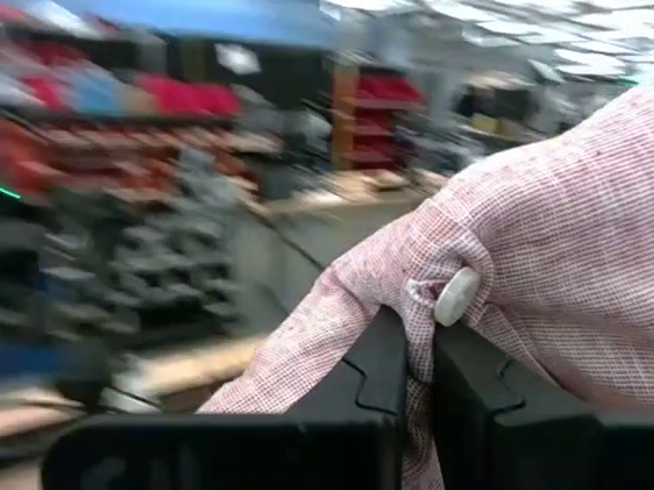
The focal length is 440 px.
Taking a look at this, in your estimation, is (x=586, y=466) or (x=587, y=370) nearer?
(x=586, y=466)

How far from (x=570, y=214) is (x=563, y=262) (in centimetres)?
1.1

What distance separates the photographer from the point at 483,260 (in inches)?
3.53

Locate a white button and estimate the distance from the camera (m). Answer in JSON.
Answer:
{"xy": [457, 296], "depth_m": 0.088}

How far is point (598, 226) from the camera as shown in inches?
3.70

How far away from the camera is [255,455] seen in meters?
0.04

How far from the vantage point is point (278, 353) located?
4.14 inches

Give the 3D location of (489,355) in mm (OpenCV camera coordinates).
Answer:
(28, 19, 73)

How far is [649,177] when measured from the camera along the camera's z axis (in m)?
0.09

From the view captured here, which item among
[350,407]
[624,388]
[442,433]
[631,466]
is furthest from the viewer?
[624,388]

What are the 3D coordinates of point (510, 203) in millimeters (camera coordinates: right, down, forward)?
(40, -9, 92)

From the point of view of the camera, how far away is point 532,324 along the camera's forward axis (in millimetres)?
104

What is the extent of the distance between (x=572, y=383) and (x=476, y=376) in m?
0.06

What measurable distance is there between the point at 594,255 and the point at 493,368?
48mm

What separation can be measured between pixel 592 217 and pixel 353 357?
6.3 cm

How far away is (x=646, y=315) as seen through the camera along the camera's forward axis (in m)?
0.10

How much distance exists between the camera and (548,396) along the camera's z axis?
0.06 meters

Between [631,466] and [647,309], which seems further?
[647,309]
